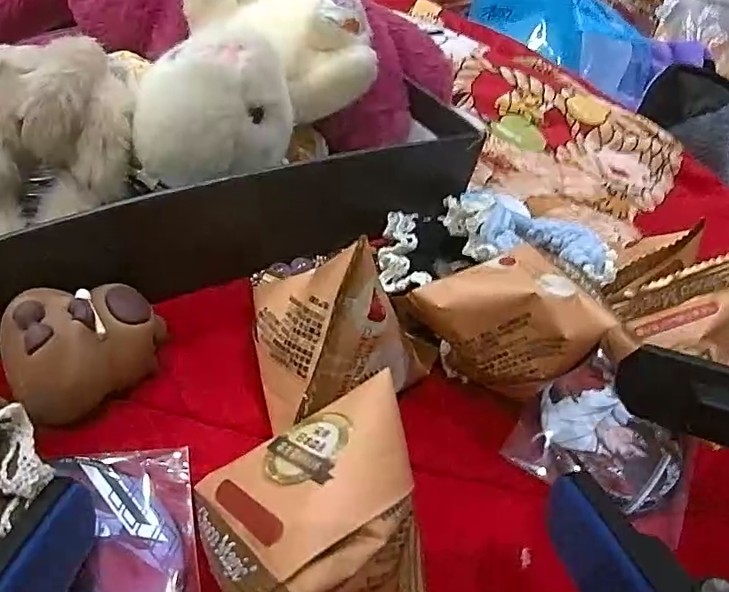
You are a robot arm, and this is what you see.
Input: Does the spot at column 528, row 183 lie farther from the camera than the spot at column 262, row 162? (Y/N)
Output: Y
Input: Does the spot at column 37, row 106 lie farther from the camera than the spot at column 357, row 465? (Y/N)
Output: Y
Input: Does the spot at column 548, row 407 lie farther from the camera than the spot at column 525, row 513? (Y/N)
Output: Y
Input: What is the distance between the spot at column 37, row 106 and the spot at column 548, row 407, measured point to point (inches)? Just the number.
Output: 6.8
